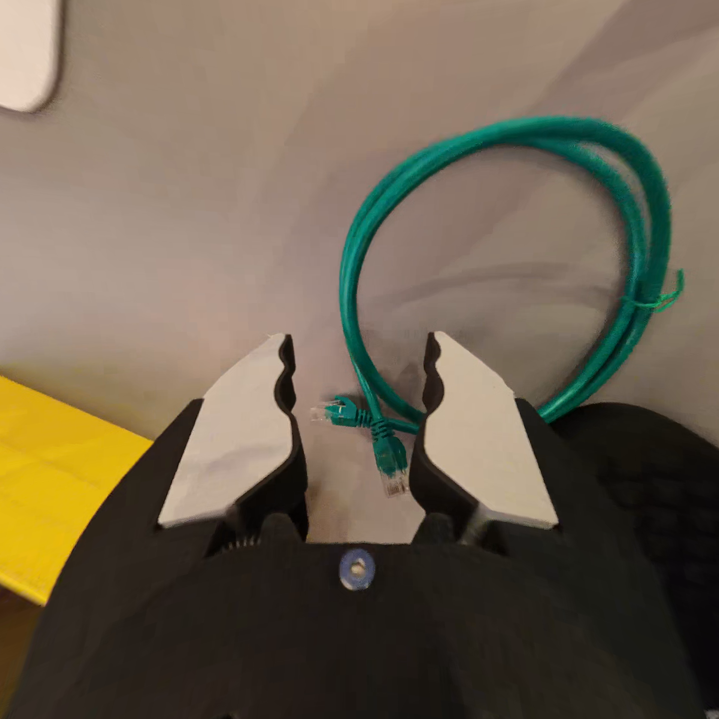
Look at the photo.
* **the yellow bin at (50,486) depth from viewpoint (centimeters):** 15
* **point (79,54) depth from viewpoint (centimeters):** 17
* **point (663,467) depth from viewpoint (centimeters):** 14
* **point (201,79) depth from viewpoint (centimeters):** 16
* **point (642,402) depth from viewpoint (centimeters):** 15
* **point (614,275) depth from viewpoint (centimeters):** 14
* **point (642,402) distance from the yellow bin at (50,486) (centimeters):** 30
